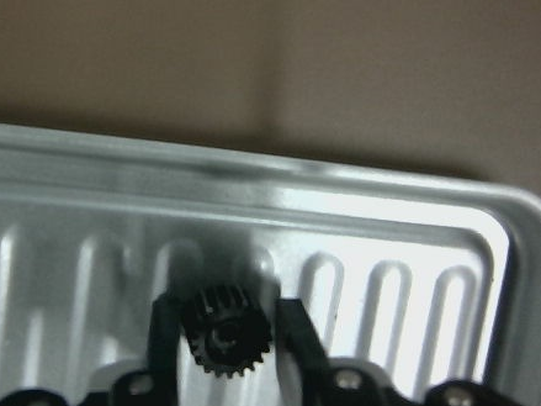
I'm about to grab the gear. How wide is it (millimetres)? About 20 mm across.
